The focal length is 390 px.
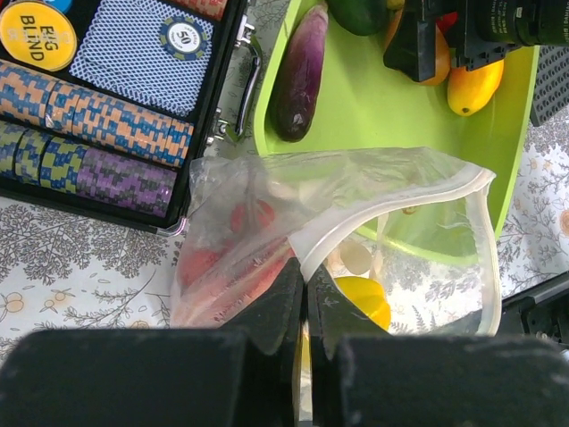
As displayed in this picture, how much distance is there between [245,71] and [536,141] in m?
0.420

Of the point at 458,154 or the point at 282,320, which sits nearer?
the point at 282,320

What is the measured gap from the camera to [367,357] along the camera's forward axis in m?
0.032

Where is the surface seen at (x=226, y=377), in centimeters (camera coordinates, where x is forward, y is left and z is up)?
(3.3, 0.5, -1.4)

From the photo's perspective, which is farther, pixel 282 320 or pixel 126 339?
pixel 282 320

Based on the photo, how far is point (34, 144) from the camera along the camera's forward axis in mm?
283

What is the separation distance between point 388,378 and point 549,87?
0.642m

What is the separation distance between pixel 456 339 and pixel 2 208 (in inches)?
14.41

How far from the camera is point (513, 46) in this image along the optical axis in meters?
0.346

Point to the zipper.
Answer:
[486, 258]

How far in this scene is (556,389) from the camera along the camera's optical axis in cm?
2.9

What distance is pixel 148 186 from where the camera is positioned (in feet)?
1.001

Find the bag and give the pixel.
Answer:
(342, 200)

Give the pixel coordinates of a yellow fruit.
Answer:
[363, 298]

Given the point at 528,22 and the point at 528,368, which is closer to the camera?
the point at 528,368

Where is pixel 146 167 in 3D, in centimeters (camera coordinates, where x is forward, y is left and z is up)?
(31.0, 10.8, 3.6)

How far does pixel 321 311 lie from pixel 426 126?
16.41 inches

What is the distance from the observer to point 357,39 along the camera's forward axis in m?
0.431

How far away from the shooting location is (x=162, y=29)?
1.107ft

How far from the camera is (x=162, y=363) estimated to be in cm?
3.3
